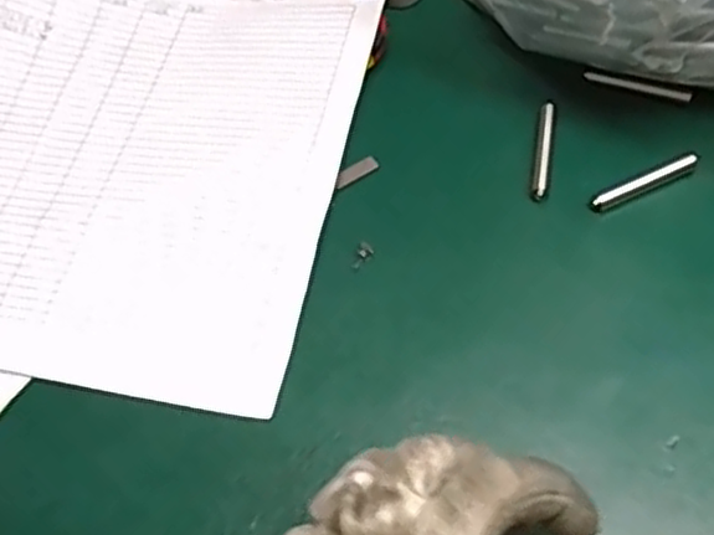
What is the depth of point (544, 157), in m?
0.38
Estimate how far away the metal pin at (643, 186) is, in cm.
36.5
